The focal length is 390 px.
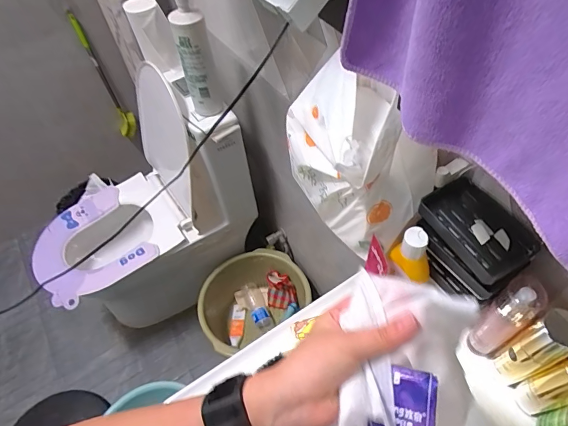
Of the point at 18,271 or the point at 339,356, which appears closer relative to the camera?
the point at 339,356

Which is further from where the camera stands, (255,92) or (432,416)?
(255,92)

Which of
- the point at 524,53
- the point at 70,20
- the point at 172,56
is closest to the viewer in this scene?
the point at 524,53

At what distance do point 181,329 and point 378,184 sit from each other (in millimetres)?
1182

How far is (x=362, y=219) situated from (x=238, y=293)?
1077 mm

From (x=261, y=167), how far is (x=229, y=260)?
41.1cm

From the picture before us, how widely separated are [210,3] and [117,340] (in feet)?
3.985

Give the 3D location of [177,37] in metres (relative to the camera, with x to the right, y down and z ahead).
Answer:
(-0.223, -0.369, 0.871)

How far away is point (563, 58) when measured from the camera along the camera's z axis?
224 mm

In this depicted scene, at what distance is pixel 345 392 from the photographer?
268 mm

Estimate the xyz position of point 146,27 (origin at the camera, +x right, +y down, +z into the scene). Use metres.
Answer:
(-0.351, -0.475, 1.065)

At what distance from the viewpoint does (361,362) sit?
27.6 centimetres

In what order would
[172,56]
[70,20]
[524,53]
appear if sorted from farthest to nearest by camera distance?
[70,20] → [172,56] → [524,53]

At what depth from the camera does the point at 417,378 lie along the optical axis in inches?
10.38

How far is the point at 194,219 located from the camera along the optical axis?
1.305 m

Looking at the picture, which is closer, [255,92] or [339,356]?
[339,356]

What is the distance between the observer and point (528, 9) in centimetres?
23.2

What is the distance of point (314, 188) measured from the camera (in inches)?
23.64

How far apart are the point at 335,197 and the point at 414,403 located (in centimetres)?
32.8

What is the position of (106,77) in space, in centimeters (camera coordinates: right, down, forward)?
(-69.3, -52.7, 161.8)

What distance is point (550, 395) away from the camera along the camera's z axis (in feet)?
1.541

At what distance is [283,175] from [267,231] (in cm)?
25.6

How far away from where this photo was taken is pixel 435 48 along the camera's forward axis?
26.7 cm
